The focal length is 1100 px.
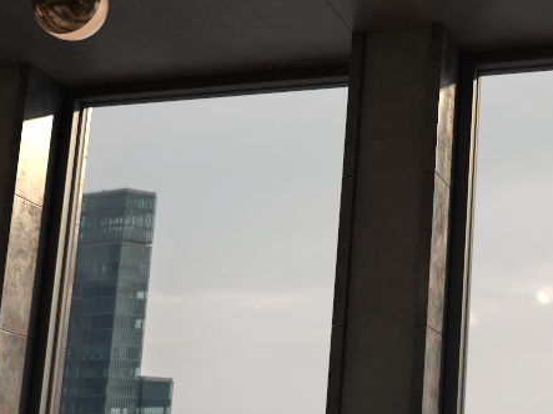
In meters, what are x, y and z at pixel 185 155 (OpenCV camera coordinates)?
(-0.40, -0.22, 5.07)

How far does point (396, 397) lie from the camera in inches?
158

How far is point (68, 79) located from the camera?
5.32 m

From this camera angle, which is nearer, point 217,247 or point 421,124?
point 421,124

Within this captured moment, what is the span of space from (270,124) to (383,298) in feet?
3.67

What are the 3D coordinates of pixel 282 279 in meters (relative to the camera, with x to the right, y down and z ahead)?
(0.03, 0.31, 4.68)

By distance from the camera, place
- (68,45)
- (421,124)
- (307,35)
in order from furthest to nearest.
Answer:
(68,45), (307,35), (421,124)

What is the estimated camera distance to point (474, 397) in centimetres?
417

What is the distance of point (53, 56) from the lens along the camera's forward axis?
5098 mm

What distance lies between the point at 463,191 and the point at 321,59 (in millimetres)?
884

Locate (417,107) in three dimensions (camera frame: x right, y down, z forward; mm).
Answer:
(550, -385, 4346)

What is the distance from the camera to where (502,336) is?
4.20 m

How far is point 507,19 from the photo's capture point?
4.29 m

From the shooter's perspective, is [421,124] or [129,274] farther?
[129,274]

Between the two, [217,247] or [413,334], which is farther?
[217,247]

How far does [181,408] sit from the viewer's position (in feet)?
15.4

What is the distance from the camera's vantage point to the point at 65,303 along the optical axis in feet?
16.7

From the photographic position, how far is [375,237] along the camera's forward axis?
4259 mm

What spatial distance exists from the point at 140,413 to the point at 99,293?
0.60 metres

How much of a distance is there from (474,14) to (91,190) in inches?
77.3

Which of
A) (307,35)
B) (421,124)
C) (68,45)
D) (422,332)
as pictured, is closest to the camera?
(422,332)

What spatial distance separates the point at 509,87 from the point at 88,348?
7.07ft

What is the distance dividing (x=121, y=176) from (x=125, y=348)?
0.80m
